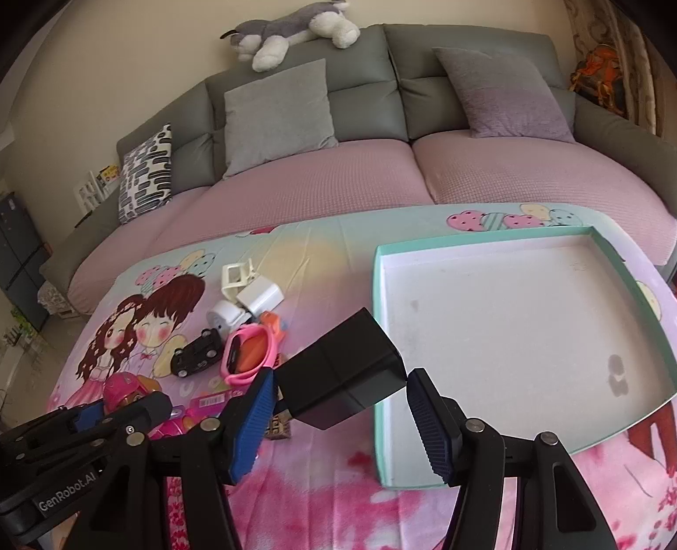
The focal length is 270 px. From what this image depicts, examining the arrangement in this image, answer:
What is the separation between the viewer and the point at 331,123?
0.795m

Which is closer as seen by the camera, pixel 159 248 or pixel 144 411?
pixel 144 411

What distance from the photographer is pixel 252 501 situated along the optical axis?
0.146 m

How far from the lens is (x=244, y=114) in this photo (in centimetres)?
79.0

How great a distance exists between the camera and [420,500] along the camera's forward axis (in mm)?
129

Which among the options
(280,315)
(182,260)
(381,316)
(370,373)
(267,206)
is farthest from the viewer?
(267,206)

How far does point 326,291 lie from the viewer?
0.305 metres

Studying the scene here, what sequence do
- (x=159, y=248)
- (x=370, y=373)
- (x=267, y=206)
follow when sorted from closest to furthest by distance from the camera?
(x=370, y=373) → (x=267, y=206) → (x=159, y=248)

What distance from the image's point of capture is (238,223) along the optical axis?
54.4 cm

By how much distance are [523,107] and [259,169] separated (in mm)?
870

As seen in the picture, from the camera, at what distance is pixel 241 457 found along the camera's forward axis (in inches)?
2.55

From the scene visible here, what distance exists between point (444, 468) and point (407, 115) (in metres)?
1.025

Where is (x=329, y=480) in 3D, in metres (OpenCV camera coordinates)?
(-0.007, 0.148, 0.154)

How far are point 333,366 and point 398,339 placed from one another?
5.51 inches

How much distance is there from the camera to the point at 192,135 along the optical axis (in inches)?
38.93

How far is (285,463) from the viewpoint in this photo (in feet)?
0.562

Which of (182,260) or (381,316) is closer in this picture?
(381,316)

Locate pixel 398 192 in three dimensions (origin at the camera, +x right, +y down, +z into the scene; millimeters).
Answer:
(113, -159, 491)

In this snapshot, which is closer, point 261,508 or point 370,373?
point 370,373

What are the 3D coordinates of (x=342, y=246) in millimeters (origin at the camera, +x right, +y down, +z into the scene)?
(5, -38, 359)

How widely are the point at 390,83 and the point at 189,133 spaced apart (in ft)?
2.902

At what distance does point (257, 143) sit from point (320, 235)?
1.975 feet

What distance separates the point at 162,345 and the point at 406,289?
325 millimetres
